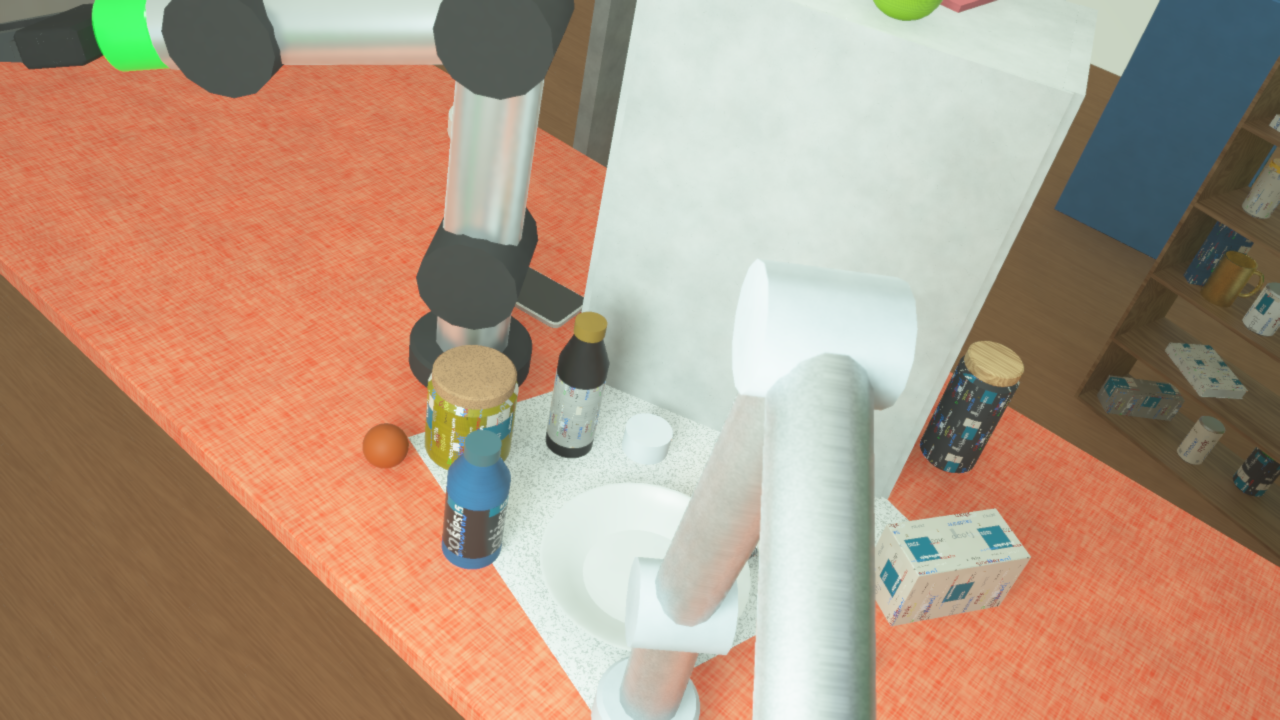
how far pixel (325,178) from the box @ (946,566)
In cm, please. 90.6
Report the depth value at the box @ (946,566). In cm, please. 90.8
Say how far the jar @ (971,406) is from pixel (84,23). In cm, please. 90.3
Hey, which is nearer the camera, pixel (462,470) or the jar @ (971,406)? pixel (462,470)
What's the depth to the bottle @ (578,388)? In cm, please. 97.2
